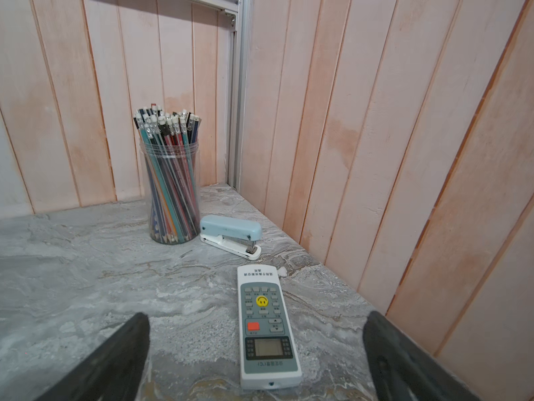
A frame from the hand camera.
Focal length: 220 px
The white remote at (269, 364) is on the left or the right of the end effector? right
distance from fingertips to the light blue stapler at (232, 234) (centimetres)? 24.9cm
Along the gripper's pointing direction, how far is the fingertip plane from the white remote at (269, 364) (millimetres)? 56mm
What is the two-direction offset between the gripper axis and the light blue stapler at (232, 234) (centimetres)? left: 3.3cm, then down: 11.5cm
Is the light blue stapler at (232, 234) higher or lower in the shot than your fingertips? higher
